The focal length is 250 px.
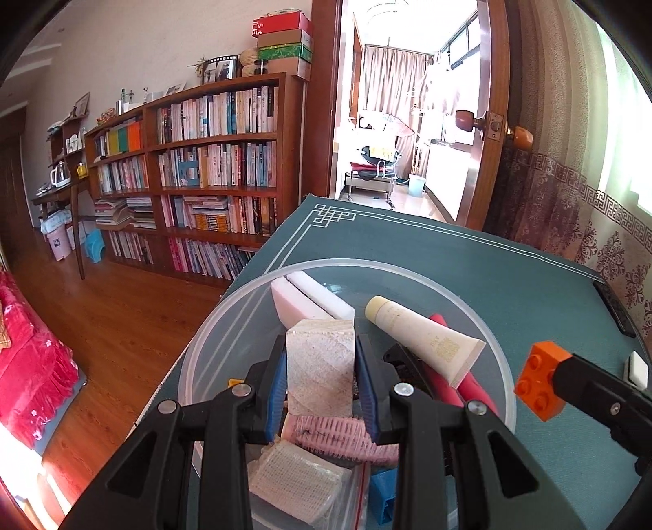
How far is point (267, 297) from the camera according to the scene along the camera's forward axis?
20.3 centimetres

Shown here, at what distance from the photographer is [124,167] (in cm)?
111.4

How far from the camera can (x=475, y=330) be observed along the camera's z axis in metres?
0.171

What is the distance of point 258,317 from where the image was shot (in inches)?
7.76

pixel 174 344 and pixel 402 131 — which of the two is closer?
pixel 174 344

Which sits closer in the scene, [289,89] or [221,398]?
[221,398]

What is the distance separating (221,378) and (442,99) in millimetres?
2630

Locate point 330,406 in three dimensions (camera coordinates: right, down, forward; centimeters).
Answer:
(0.4, 6.0, 10.7)

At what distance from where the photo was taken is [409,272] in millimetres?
217

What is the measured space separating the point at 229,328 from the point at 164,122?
1368 millimetres

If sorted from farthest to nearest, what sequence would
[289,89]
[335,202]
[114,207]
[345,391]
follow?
[114,207]
[289,89]
[335,202]
[345,391]

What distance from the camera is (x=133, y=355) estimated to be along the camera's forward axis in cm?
91.6

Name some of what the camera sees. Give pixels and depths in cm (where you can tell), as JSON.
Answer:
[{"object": "pale wooden block", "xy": [320, 365], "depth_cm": 10.9}, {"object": "cream tube", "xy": [424, 336], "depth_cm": 16.3}, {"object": "teal table mat", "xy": [529, 281], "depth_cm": 28.9}, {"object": "clear plastic container", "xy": [491, 341]}, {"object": "pink bristled roller", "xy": [346, 434], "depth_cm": 11.6}]

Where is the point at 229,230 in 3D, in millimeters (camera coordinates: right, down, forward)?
(-475, -247, 1213)

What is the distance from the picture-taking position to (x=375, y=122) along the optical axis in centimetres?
349.4

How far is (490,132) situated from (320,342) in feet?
1.654

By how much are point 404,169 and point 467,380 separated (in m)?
4.189

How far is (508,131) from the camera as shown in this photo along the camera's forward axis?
345 millimetres
